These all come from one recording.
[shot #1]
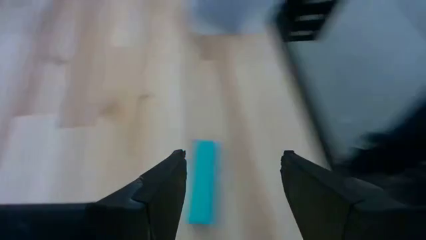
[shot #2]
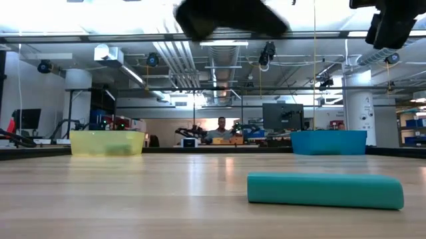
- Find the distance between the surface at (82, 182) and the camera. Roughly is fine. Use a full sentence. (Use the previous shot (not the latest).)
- The distance between the lens and the surface at (82, 182) is 8 inches.
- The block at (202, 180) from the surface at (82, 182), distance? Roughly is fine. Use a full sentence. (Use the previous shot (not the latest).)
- The distance separating the block at (202, 180) and the surface at (82, 182) is roughly 5 inches.
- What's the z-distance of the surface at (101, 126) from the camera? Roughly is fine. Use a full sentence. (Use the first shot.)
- From the lens, the surface at (101, 126) is about 9 inches away.
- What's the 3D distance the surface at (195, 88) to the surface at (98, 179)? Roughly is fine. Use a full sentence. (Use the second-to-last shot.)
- Going straight from the surface at (195, 88) to the surface at (98, 179) covers 6 inches.
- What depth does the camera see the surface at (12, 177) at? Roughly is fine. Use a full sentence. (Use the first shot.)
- From where the picture was taken, the surface at (12, 177) is about 8 inches away.
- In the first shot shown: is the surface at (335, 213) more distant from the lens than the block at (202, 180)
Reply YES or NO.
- NO
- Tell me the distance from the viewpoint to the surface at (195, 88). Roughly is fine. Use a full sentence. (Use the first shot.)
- In camera coordinates, the surface at (195, 88) has a depth of 11 inches.
